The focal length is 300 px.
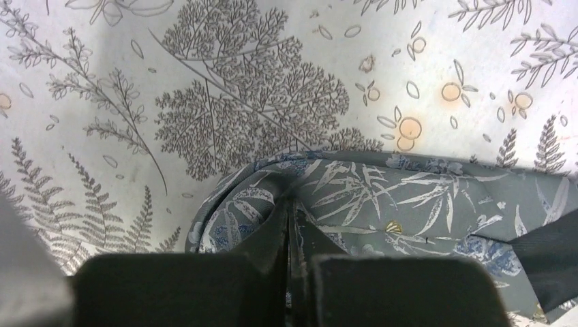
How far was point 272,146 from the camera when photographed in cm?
14.7

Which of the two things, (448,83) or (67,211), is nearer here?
(448,83)

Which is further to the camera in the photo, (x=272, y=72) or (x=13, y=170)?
(x=13, y=170)

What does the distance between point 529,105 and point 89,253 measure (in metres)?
0.245

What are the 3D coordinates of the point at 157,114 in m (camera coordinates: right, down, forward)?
(-0.067, -0.026, 0.145)

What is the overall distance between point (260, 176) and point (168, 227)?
0.064m

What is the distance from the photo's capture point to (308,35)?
13.2 cm

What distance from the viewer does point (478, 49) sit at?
13.0cm

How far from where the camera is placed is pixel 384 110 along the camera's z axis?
0.140 m

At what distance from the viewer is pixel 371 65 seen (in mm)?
134

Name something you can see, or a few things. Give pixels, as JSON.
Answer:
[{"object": "grey tie", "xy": [409, 197]}]

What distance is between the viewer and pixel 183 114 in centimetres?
14.5

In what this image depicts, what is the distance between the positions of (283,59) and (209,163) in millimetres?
63

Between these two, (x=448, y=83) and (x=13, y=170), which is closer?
(x=448, y=83)

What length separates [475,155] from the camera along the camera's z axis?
14.4cm

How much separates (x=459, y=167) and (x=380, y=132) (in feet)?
0.141

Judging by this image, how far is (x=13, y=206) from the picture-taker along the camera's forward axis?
0.538ft

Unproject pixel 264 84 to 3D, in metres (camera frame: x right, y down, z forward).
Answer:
(-0.013, -0.039, 0.139)
